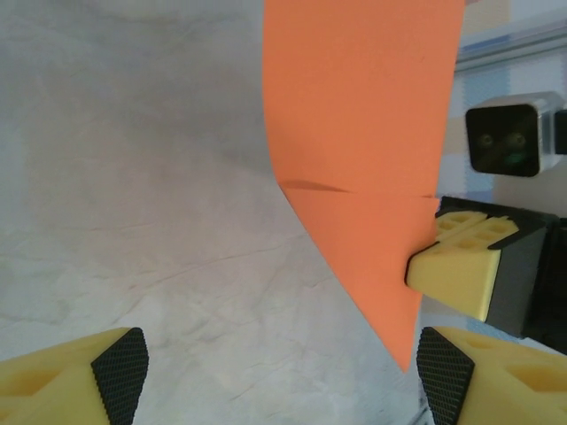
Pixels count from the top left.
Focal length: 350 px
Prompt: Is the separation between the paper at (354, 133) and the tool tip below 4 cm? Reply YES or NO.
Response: NO.

